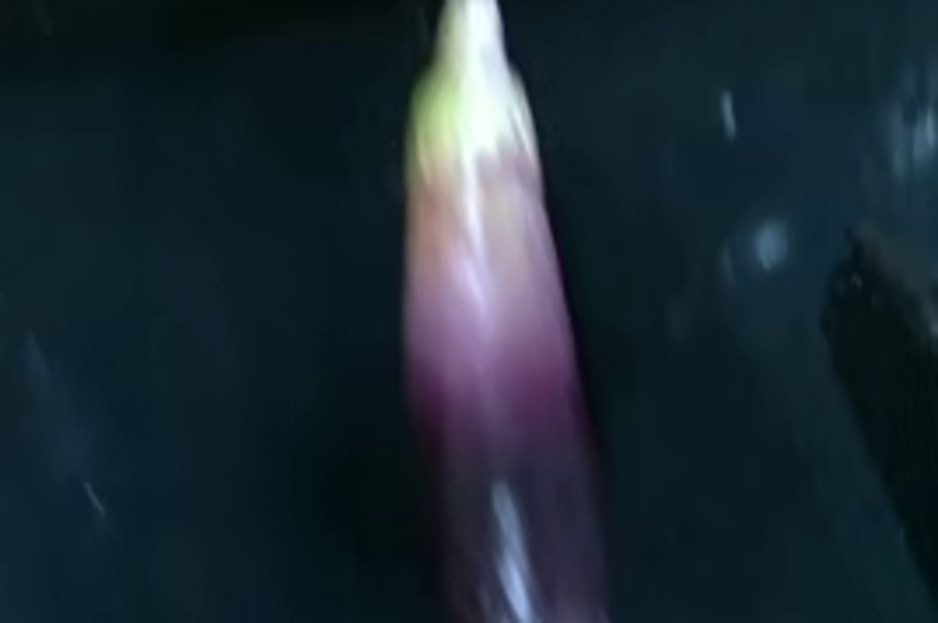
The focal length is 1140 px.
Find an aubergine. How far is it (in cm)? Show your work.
Pixel: (498, 404)
Edge pixels: (408, 364), (573, 333)
Size in the image = √((573 - 408)² + (364 - 333)²) = 168 px
True size ≈ 3.6 cm
Distance from the camera = focal length × true size / size in the image = 1140 × 3.6 / 168 = 24.4 cm
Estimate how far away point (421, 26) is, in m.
0.25
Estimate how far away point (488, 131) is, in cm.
23.8
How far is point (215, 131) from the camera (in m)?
0.25
